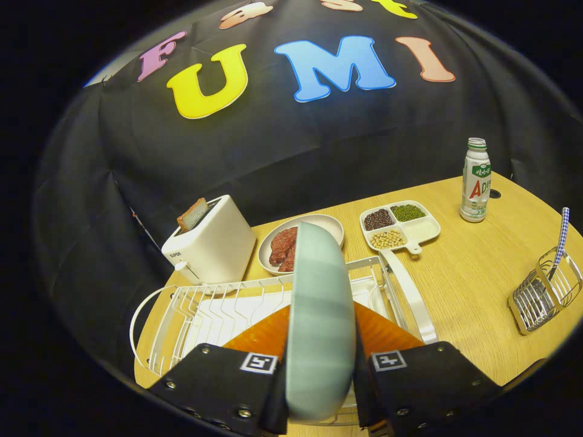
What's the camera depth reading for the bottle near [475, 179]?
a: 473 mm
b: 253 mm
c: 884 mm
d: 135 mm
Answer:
b
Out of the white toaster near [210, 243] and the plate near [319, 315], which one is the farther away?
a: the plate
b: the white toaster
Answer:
b
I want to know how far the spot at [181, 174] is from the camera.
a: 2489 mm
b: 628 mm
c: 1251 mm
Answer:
b
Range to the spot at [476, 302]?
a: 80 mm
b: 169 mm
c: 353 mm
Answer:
b
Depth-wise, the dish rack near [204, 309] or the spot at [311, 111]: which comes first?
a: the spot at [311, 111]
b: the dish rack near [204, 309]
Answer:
b
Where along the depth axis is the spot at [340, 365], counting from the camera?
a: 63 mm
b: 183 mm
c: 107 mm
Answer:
a
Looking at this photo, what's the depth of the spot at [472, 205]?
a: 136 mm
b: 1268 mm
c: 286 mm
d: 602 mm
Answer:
c
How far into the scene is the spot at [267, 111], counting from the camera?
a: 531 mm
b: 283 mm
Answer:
a
